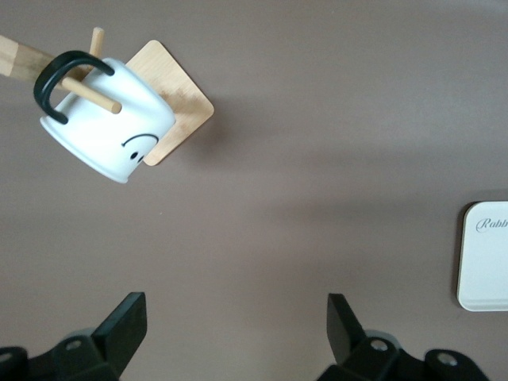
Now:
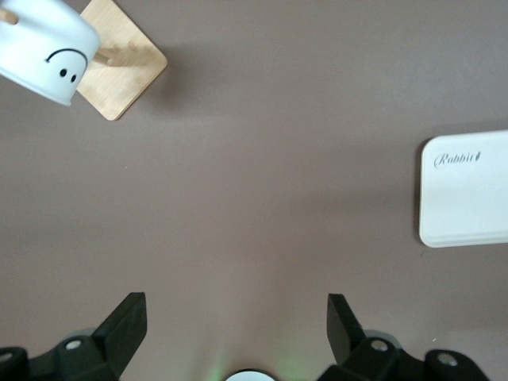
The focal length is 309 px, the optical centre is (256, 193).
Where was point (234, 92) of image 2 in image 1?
[280, 145]
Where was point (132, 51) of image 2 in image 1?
[180, 99]
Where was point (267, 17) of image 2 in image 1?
[319, 74]
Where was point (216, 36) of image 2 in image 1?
[266, 88]
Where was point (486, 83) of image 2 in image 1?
out of view
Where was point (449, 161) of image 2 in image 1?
[491, 226]
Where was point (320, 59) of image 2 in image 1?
[369, 118]
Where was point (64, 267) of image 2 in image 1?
[85, 311]
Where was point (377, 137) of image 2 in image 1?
[420, 198]
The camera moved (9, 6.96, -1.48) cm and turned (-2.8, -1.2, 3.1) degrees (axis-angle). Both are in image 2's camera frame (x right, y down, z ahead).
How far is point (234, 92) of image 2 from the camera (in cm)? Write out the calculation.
Same point in image 1: (280, 145)
Lens distortion: small
With the camera's turn undone = (280, 145) rotated by (2.8, 1.2, -3.1) degrees = (284, 128)
Disparity in x = 284 - 234 = 50 px
Pixels from centre = 284 - 256 = 28 px
Depth = (focal length × move right - pixels from centre × move ahead) / disparity = (309 × 9 - 28 × (-1.48)) / 50 = (2781 - (-41.44)) / 50 = 2822.44 / 50 = 56.4 cm
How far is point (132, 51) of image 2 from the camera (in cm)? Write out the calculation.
Same point in image 1: (180, 99)
Lens distortion: small
With the camera's turn undone = (180, 99) rotated by (2.8, 1.2, -3.1) degrees = (180, 87)
Disparity in x = 180 - 132 = 48 px
Pixels from centre = 180 - 256 = -76 px
Depth = (focal length × move right - pixels from centre × move ahead) / disparity = (309 × 9 - (-76) × (-1.48)) / 48 = (2781 - 112.48) / 48 = 2668.52 / 48 = 55.6 cm
